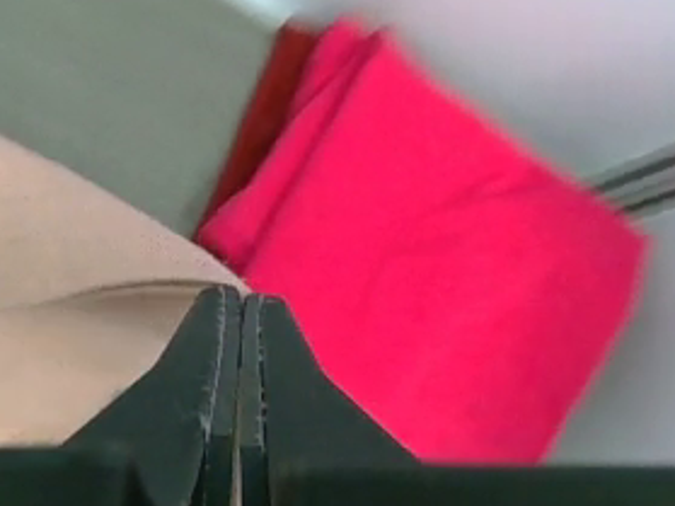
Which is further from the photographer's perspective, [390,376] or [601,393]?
[601,393]

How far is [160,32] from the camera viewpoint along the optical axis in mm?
562

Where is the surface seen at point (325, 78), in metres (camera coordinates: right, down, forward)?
(-0.008, -0.104, 0.563)

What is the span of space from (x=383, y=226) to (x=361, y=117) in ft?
0.209

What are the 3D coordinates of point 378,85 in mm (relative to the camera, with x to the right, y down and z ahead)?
(23, -98, 552)

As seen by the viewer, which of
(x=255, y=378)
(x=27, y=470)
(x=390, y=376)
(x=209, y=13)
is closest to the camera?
(x=27, y=470)

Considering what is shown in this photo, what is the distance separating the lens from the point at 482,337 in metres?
0.546

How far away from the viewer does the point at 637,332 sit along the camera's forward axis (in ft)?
2.044

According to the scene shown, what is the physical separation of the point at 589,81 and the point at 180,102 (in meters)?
0.259

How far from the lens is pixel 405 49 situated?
625mm

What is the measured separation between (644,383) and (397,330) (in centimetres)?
17.0

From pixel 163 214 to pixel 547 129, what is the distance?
285 millimetres

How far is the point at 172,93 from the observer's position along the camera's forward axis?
55.7 cm

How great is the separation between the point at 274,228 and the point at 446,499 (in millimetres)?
475

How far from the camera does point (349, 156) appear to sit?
0.536 meters

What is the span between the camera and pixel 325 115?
54.2 cm

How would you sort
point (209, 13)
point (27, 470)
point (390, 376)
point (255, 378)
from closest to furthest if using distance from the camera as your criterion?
point (27, 470) < point (255, 378) < point (390, 376) < point (209, 13)

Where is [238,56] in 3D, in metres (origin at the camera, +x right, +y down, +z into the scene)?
(-0.063, -0.123, 0.587)

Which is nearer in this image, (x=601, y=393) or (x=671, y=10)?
(x=671, y=10)

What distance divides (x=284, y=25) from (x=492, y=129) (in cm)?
14.7

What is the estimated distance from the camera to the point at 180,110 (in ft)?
1.830

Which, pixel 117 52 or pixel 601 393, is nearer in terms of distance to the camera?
pixel 117 52

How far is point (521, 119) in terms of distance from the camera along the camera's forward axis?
0.665 m
